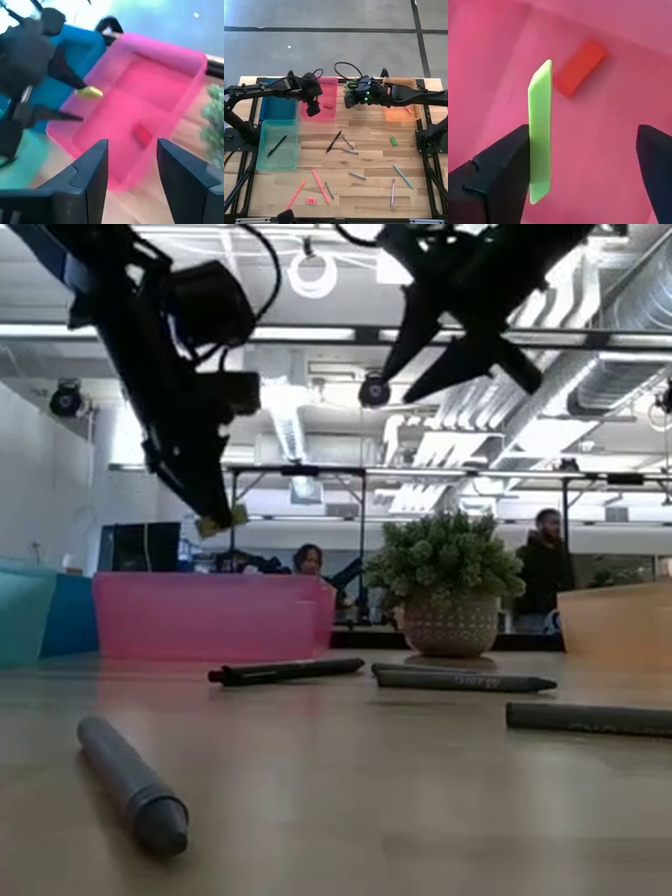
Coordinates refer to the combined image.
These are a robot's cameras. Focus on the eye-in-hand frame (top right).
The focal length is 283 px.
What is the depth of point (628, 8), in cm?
19.9
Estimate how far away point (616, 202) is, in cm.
21.7
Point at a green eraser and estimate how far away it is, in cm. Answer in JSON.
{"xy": [539, 131], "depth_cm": 9.6}
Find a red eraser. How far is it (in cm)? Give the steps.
Location: (578, 69)
Edge pixels: (558, 91), (602, 43)
Span in the image = √((602 - 558)² + (91 - 43)²) = 65 px
True span ≈ 5.3 cm
Distance from the camera = focal length × true span / span in the image = 283 × 5.3 / 65 = 23.1 cm
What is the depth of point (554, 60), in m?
0.24
